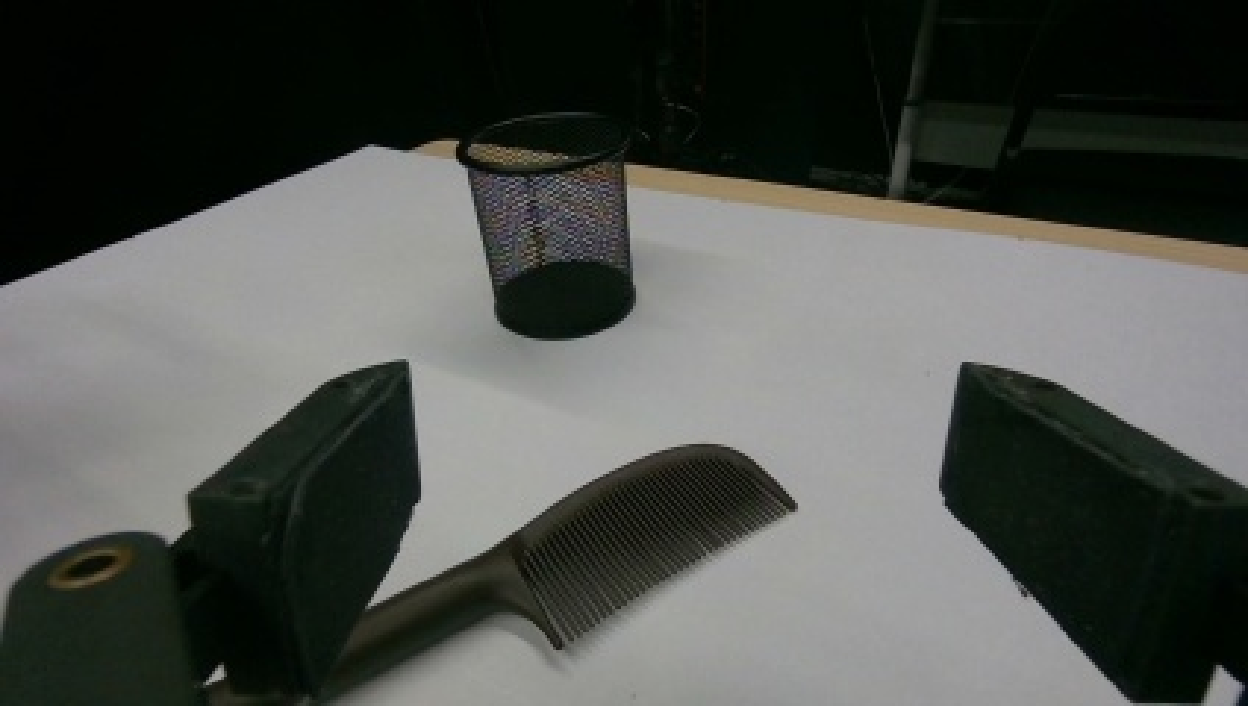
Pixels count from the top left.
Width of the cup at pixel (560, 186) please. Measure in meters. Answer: 0.074 m
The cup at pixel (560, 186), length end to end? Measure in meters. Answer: 0.127 m
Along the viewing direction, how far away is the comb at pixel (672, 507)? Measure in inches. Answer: 9.5 in
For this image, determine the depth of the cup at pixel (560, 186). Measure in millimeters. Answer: 302 mm
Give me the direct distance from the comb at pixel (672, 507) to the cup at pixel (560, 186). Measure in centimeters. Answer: 15.7 cm
